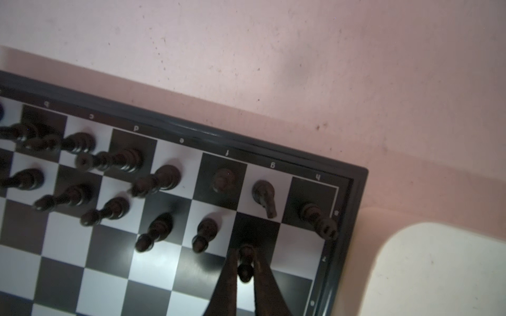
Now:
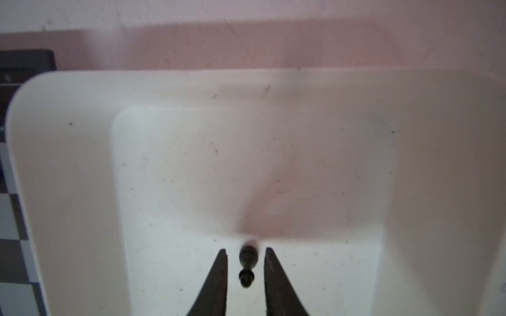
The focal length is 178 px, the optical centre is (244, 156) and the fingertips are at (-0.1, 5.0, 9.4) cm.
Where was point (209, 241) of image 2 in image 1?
out of view
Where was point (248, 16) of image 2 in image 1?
[484, 172]
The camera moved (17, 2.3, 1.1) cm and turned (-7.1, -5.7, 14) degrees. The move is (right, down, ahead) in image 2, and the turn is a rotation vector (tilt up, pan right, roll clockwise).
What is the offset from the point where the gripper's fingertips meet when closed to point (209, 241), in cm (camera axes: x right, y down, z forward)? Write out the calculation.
Same point in image 1: out of view, so can't triangulate
Depth by eye ≈ 11.5 cm
Right of the camera ≈ -2.2 cm
Down from the camera ≈ 5.1 cm
From the fingertips = (right, down, depth) - fingertips = (-2.2, 5.1, 11.5) - (-0.1, 5.0, 9.4) = (-2.1, 0.1, 2.1) cm
Would the fingertips close on that exact spot? no
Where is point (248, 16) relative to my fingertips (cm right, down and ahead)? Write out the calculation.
Same point in image 1: (484, 172)
Lens distortion: small
Corrected for the turn = (484, 172) rotated by (7.1, 5.7, -14) degrees = (540, 79)
Shift in x = 540 - 248 = 292 px
Pixels from centre = 540 - 244 = 296 px
Depth = (focal length * move right - pixels from centre * move ahead) / shift = (178 * 17 - 296 * 1.1) / 292 = (3026 - 325.6) / 292 = 2700.4 / 292 = 9.2 cm
Right of the camera ≈ 0.2 cm
Down from the camera ≈ -6.9 cm
From the fingertips = (right, down, depth) - fingertips = (0.2, -6.9, 9.2) - (-0.1, 5.0, 9.4) = (0.3, -11.9, -0.2) cm
Would the fingertips close on that exact spot? no
